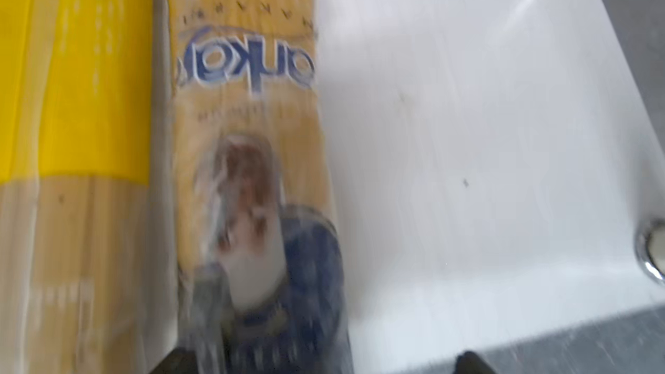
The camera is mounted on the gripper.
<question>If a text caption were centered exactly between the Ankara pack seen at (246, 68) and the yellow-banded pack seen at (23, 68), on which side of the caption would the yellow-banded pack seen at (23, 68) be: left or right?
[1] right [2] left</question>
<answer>[2]</answer>
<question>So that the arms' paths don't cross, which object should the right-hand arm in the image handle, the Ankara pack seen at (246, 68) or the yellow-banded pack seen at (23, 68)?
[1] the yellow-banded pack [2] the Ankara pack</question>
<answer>[2]</answer>
